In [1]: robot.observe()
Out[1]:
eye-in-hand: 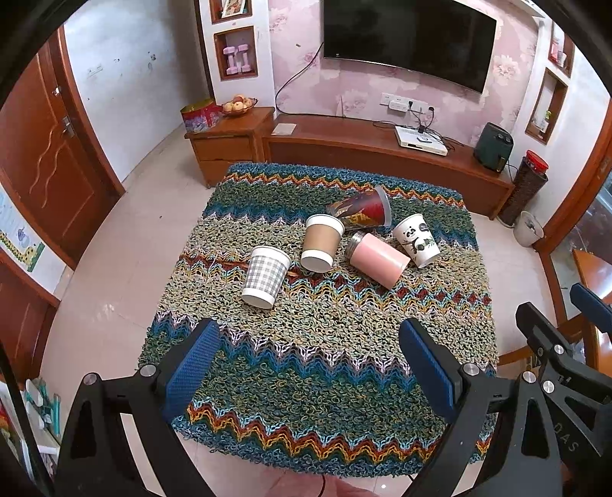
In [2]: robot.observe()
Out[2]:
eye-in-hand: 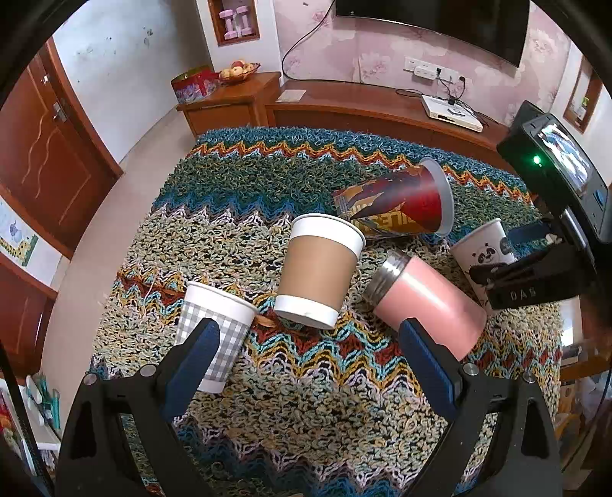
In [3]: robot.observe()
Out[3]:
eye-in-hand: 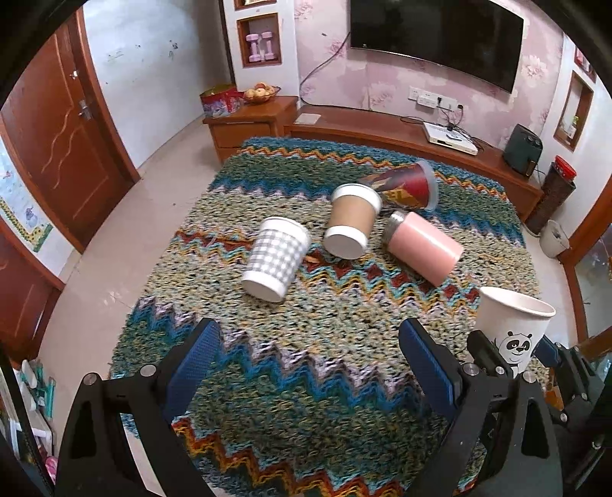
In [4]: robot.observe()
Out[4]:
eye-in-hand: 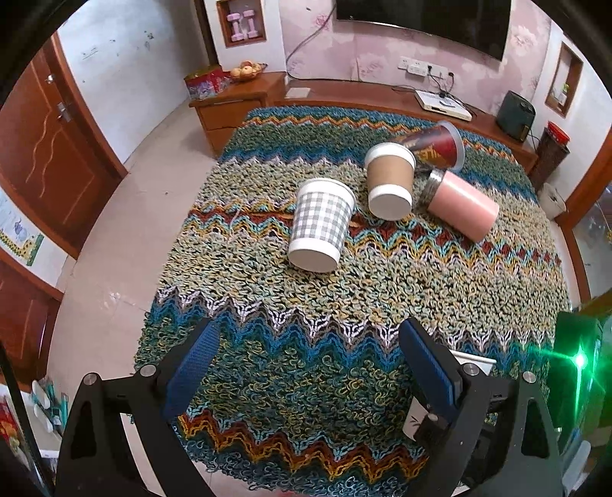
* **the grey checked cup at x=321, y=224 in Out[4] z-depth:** 9.0in.
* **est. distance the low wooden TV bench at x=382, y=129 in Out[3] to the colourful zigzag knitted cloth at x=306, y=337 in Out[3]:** 50.9in.
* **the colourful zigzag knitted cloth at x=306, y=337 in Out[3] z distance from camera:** 10.3in.
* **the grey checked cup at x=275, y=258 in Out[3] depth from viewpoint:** 10.1in.
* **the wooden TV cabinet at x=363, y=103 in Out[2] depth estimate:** 38.7in.
